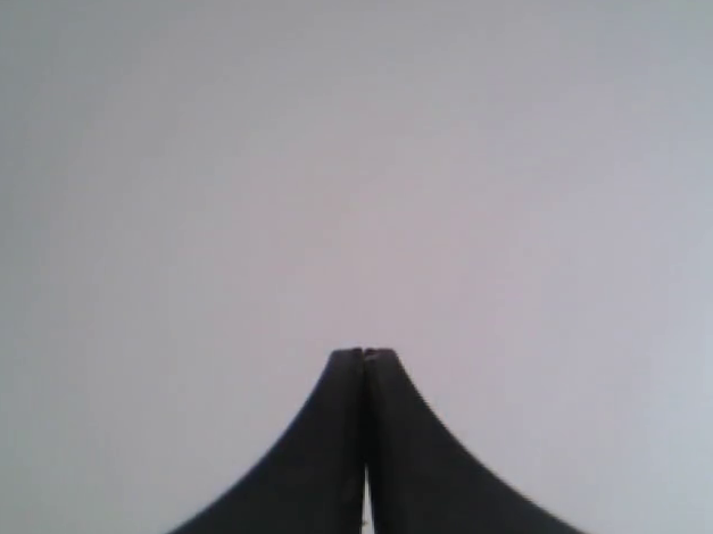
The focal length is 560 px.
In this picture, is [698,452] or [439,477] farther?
[698,452]

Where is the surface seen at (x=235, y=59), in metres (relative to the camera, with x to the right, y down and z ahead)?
(-0.108, -0.186, 0.496)

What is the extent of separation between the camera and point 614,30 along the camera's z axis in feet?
1.580

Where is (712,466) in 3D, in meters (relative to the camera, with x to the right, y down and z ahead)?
(0.315, 0.176, 0.508)

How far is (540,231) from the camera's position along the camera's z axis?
497 mm

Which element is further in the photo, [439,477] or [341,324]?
[341,324]

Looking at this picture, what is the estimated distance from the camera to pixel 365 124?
1.630 ft

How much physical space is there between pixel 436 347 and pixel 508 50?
271 mm

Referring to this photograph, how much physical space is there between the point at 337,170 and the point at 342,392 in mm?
420

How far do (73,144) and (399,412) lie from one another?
1.694 feet

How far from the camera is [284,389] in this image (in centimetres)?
53.0

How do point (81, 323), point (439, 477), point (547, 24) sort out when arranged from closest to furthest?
point (439, 477) < point (547, 24) < point (81, 323)

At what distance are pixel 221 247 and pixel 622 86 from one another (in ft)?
1.259

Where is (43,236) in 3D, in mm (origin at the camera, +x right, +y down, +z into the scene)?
(-290, -28, 523)

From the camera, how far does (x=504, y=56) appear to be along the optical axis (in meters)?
0.487

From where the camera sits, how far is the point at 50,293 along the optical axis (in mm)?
534

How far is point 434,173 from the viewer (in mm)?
497

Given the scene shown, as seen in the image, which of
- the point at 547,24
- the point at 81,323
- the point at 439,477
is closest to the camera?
the point at 439,477

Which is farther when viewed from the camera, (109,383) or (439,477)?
(109,383)

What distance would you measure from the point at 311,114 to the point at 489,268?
212mm

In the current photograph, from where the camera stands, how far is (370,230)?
0.505 meters

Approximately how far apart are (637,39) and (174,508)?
60.6cm

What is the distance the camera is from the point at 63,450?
559 mm
